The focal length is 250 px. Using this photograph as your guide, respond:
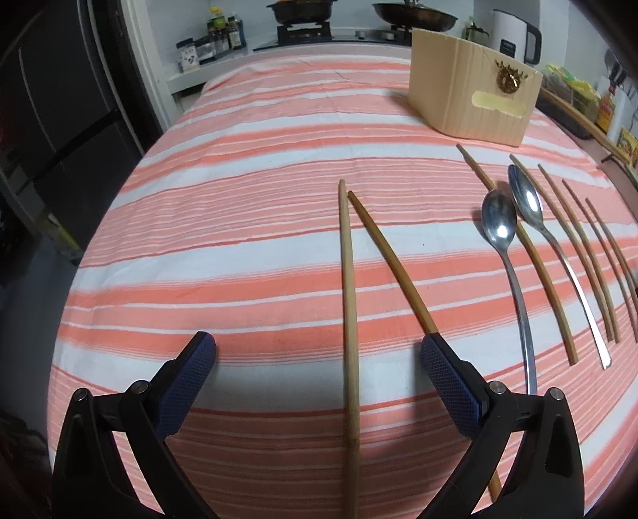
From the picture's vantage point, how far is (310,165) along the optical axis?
0.664ft

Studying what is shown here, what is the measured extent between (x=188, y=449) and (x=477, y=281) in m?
0.192

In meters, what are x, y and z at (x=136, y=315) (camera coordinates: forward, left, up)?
(0.133, 0.124, -0.035)

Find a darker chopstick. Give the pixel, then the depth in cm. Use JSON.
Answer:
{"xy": [393, 266], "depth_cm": 13.9}

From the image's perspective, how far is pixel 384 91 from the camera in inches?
12.50

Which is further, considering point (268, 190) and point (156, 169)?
point (156, 169)

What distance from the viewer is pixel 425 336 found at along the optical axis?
0.343 ft

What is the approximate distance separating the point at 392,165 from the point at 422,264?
10.4cm

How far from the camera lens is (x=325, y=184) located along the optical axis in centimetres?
18.7

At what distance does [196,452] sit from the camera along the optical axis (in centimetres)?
8.7

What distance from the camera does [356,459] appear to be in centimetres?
8.4

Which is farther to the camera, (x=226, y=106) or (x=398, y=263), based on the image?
(x=226, y=106)

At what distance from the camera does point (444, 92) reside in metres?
0.195

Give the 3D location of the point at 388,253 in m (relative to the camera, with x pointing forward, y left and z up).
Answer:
(0.144, -0.043, 0.007)

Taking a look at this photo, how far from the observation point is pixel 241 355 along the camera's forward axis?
11.8 cm

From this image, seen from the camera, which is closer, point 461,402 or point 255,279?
point 461,402

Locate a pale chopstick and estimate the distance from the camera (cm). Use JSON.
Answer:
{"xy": [349, 288], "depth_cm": 13.5}

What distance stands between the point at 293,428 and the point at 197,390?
0.153 ft

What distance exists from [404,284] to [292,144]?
0.177m
